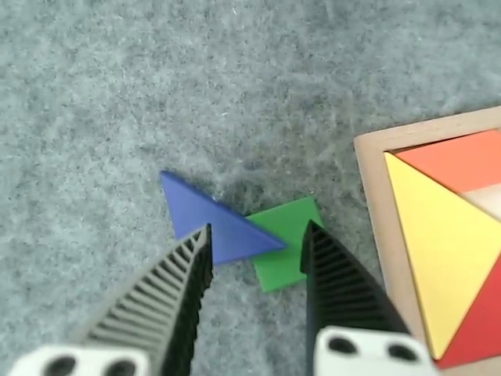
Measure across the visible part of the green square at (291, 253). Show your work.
Physical size: about 3.5 cm
Edges: (276, 207), (300, 280)
Size in pixels = sqrt((300 - 276)^2 + (280 - 207)^2) = 77 px
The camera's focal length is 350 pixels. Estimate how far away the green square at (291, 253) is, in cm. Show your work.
Depth = focal length * physical size / size in pixels = 350 * 3.5 / 77 = 15.9 cm
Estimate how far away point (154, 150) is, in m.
0.17
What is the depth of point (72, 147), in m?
0.17
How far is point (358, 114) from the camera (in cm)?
17.6
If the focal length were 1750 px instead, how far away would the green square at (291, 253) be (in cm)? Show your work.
Depth = focal length * physical size / size in pixels = 1750 * 3.5 / 77 = 79.5 cm
